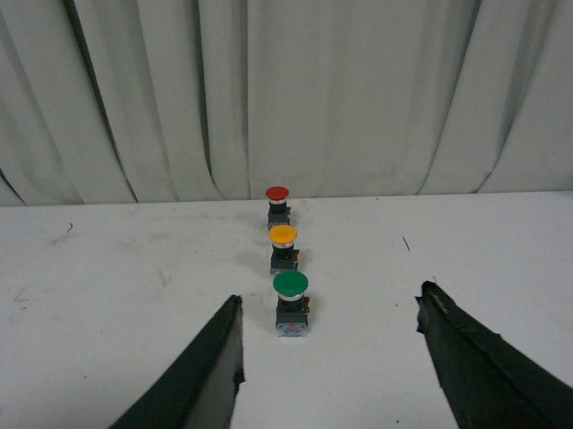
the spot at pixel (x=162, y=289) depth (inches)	20
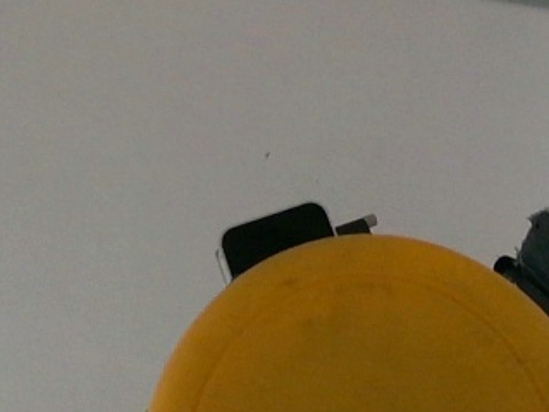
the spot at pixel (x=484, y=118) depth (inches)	32
